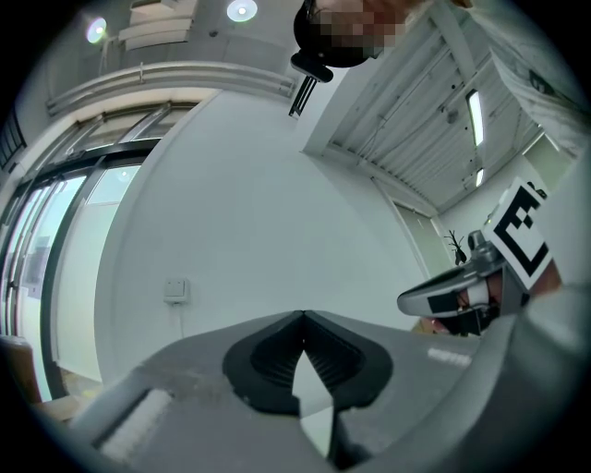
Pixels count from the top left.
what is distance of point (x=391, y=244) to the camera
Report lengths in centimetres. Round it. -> 111 cm
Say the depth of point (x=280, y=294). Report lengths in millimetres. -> 531 mm
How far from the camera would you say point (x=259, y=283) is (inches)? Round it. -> 20 in
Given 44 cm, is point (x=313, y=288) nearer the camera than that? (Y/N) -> N
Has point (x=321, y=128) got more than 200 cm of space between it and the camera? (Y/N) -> N
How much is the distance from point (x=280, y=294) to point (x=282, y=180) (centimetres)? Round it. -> 70 cm
